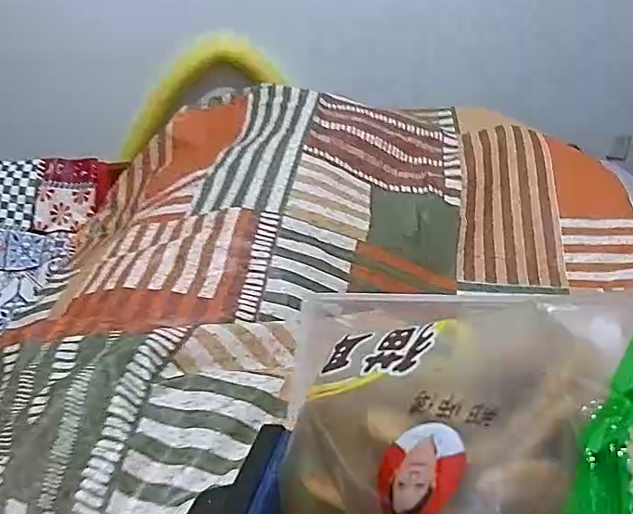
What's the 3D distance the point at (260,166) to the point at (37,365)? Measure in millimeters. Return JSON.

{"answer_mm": 326}

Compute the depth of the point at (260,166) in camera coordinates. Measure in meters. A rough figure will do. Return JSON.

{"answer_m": 0.59}

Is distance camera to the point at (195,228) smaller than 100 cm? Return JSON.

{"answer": true}

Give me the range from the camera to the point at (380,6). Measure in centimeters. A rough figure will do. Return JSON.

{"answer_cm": 139}

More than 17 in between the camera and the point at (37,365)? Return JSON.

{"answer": false}

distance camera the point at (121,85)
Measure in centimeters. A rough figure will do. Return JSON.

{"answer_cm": 142}

